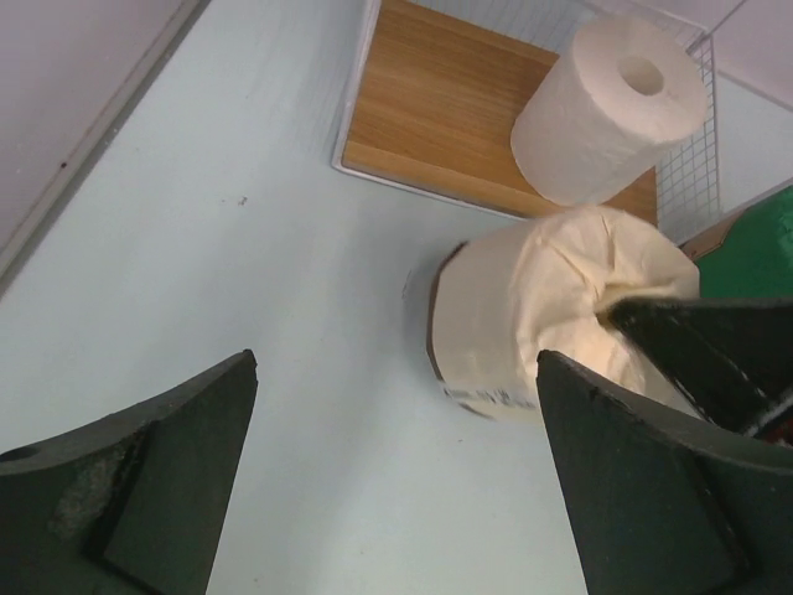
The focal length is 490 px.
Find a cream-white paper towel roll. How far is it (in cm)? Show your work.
Pixel: (621, 98)
Edges: (558, 59), (649, 167)
Span in pixels = sqrt((649 - 558)**2 + (167 - 59)**2) = 141 px
True span ~ 10.5 cm
Depth = focal length * true span / span in pixels = 490 * 10.5 / 141 = 36.5 cm
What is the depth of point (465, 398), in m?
0.278
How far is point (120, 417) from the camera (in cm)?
9.5
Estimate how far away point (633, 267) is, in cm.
23.5
